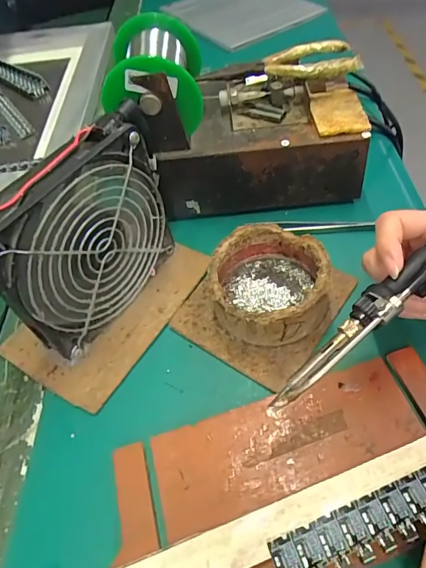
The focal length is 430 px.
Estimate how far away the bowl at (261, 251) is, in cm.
30.6
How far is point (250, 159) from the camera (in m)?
0.318
